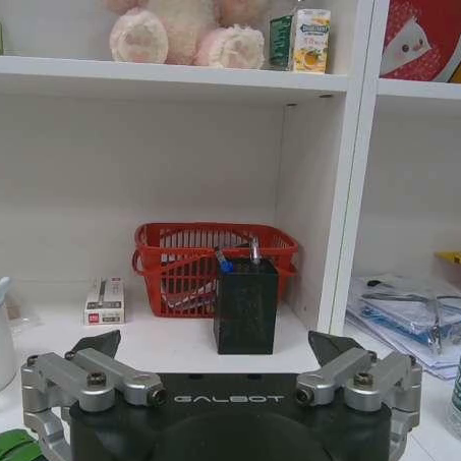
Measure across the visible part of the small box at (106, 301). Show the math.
Real span ≈ 5.6 cm
Edges: (85, 301), (123, 301)
Apparent span = 123 − 85 = 38 px
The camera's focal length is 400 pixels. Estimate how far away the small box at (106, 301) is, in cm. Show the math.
Depth = focal length × real span / apparent span = 400 × 5.6 / 38 = 58.9 cm
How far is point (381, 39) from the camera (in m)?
0.456
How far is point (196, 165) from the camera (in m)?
0.708
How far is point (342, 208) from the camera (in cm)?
50.6
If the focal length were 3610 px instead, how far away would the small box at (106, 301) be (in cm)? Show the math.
Depth = focal length × real span / apparent span = 3610 × 5.6 / 38 = 532.0 cm
